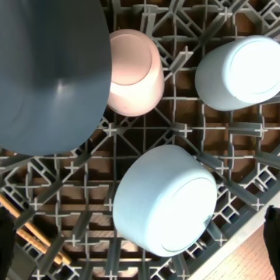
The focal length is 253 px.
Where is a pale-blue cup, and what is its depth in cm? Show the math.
Location: (243, 71)
Endpoints: (231, 42), (253, 105)
Span in pixels = sqrt((253 - 231)^2 + (105 - 42)^2) = 67 px
True span ≈ 5.8 cm
Depth = focal length * true span / span in pixels = 253 * 5.8 / 67 = 21.9 cm
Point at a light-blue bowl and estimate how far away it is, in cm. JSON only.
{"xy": [163, 201], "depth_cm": 22.6}
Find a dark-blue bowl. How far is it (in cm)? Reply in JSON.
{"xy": [23, 71], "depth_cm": 19.8}
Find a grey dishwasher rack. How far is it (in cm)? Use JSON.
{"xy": [253, 148], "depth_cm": 34.3}
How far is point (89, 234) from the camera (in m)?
0.35
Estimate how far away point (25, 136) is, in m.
0.23
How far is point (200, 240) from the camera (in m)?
0.34
